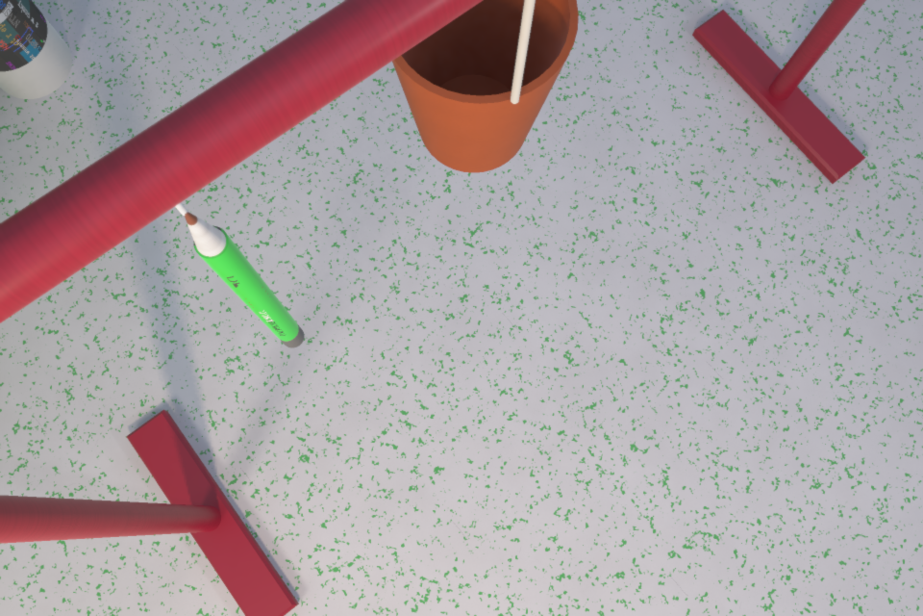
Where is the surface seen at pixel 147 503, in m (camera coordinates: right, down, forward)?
(-0.162, 0.101, 0.420)

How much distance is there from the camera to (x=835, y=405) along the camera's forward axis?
0.574 m

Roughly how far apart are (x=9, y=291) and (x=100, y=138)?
0.504m

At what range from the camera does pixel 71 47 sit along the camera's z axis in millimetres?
637

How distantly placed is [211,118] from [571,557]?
0.446 meters

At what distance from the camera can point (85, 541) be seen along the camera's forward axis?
54.4 centimetres

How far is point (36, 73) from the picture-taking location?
601 millimetres

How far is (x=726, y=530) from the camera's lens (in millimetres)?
552

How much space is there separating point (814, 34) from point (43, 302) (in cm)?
56.9

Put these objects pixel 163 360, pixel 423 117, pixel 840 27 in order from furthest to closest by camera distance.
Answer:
pixel 163 360 > pixel 840 27 > pixel 423 117

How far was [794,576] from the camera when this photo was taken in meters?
0.545

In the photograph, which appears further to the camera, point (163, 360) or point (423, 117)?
point (163, 360)

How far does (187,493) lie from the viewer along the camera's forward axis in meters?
0.541

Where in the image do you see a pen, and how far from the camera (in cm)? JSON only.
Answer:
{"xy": [243, 279], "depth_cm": 24.2}

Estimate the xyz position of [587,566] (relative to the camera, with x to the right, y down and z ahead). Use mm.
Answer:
(85, 173, 545)

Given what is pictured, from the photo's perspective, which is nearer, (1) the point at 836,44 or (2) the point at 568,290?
(2) the point at 568,290

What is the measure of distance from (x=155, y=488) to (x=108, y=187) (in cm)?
43.5

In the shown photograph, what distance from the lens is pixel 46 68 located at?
1.986 feet
